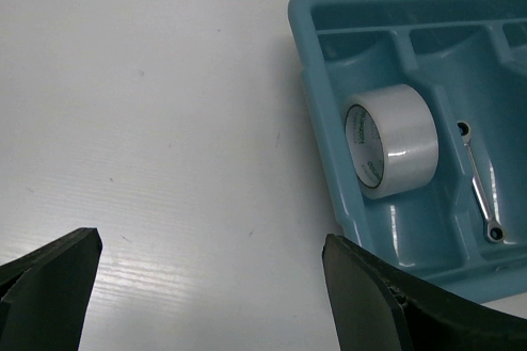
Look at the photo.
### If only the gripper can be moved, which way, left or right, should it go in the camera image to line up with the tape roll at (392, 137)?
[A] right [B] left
A

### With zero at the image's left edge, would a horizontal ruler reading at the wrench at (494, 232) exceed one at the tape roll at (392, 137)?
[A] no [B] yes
B

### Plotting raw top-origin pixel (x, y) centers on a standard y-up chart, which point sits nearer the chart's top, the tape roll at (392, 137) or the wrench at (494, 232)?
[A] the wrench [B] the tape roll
A

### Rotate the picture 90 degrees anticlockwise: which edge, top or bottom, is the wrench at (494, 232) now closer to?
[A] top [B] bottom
A

